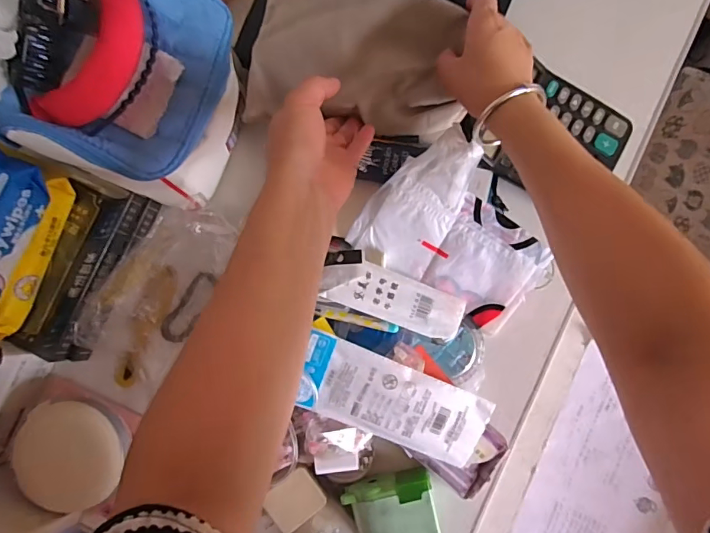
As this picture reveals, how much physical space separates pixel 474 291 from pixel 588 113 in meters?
0.214

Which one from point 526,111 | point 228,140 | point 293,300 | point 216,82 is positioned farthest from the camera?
point 228,140

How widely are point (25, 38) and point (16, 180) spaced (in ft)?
0.373

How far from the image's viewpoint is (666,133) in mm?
831

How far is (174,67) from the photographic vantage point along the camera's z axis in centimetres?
42.3

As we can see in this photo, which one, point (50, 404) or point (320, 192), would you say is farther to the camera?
point (50, 404)

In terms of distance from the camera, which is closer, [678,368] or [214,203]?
[678,368]

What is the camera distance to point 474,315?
0.481 m

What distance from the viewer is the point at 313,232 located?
33.3cm

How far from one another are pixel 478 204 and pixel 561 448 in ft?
1.165

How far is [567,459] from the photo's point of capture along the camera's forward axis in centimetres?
58.1

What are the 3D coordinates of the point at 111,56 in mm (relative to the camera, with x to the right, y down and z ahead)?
(-191, -165, 389)

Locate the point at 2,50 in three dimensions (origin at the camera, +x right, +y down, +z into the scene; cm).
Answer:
(-27.1, -16.6, 38.4)

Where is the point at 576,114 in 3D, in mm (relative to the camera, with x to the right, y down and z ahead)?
(225, -153, 471)

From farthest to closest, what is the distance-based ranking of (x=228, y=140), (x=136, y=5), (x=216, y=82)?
(x=228, y=140), (x=216, y=82), (x=136, y=5)

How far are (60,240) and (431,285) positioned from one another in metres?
0.375

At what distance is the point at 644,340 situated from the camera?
0.844 feet

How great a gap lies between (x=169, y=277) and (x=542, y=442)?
0.495 metres

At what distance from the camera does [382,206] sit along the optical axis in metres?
0.458

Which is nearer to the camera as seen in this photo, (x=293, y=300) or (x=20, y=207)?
(x=293, y=300)

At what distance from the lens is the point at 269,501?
464mm

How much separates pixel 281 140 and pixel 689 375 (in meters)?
0.288

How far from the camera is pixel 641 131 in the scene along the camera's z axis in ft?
1.575
